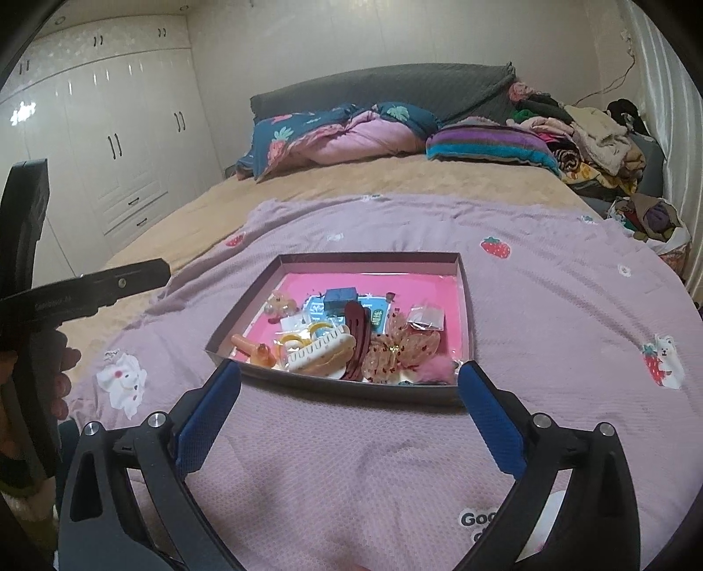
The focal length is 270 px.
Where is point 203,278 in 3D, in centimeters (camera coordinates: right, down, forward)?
(-29.0, -2.0, 48.0)

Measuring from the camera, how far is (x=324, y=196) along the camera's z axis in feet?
2.756

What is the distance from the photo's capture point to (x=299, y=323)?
1.132ft

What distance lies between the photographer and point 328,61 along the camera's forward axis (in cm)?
164.8

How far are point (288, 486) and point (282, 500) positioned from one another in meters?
0.016

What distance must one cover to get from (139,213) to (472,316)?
2506 mm

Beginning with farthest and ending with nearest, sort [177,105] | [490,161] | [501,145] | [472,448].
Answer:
1. [177,105]
2. [490,161]
3. [501,145]
4. [472,448]

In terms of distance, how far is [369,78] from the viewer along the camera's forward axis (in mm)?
1573

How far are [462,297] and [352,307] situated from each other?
0.144 metres

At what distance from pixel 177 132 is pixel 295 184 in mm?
1995

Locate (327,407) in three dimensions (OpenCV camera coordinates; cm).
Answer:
(-2.2, 12.0, 25.4)

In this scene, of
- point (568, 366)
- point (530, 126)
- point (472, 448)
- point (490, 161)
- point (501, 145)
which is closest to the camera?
point (472, 448)

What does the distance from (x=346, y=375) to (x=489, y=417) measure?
0.203 meters

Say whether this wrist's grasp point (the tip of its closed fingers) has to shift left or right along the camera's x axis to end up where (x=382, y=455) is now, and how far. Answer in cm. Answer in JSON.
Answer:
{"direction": "right", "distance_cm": 2.8}

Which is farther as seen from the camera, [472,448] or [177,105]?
[177,105]

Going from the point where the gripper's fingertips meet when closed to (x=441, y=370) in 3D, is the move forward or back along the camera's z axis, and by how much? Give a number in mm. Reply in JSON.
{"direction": "forward", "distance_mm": 101}

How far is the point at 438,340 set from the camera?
25.2 centimetres

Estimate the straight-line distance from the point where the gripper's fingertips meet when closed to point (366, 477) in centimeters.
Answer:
14.0

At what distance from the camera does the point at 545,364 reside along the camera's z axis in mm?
232

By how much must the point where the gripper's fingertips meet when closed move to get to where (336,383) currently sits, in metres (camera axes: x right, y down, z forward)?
(-0.013, 0.052, 0.111)

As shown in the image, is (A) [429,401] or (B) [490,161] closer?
(A) [429,401]

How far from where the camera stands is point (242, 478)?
0.639ft

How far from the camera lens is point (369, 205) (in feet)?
2.123

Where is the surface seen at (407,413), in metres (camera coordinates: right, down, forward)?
(0.055, 0.119, 0.233)

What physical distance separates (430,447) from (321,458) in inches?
3.88

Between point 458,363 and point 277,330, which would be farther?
point 277,330

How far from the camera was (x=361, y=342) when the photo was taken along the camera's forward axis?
0.961 feet
